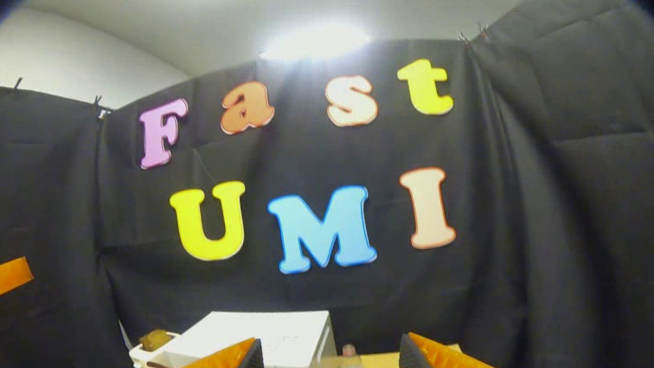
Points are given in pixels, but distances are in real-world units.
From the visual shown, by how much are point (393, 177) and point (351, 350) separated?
60.6 centimetres

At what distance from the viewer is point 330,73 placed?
1.006 m

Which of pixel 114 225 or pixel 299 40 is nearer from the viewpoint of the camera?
pixel 114 225

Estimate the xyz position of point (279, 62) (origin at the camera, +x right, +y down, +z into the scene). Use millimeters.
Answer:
(-190, -579, 1039)

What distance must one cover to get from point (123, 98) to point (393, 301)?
8.730 ft

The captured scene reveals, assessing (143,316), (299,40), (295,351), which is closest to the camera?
(295,351)

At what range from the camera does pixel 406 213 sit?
2.813 feet

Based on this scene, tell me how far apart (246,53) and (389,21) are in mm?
1470

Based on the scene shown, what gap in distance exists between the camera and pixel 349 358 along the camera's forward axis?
0.517 metres

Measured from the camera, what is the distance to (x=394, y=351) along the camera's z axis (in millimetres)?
762

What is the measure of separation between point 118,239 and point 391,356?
122.4cm

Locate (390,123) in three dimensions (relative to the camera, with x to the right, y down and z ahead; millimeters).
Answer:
(220, -246, 933)

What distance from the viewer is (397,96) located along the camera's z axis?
3.135 feet

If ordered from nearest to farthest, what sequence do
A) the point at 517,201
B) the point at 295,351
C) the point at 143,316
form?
the point at 295,351
the point at 517,201
the point at 143,316

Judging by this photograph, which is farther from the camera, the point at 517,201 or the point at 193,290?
the point at 193,290

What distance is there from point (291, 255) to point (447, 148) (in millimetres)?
671

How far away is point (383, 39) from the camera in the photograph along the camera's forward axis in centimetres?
104.1

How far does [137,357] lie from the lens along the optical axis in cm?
54.8

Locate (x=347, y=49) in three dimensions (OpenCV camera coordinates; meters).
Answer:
(0.083, -0.645, 1.033)

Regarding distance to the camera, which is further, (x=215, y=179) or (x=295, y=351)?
(x=215, y=179)

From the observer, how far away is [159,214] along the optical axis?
3.139 feet

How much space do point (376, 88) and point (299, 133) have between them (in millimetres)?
346

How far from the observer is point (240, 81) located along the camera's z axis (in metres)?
1.042
